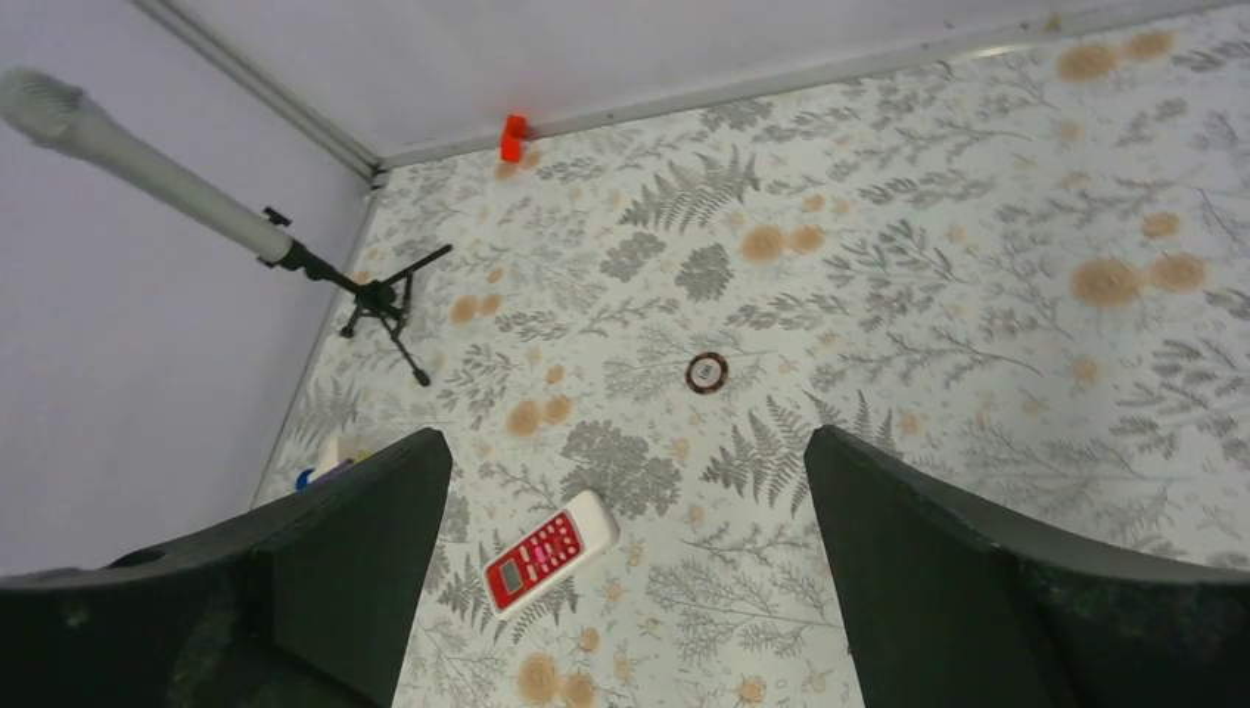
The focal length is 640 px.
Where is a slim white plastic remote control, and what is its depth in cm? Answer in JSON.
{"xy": [571, 539], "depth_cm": 54.7}
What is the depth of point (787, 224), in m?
0.585
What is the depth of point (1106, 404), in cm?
41.5
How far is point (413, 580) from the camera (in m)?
0.125
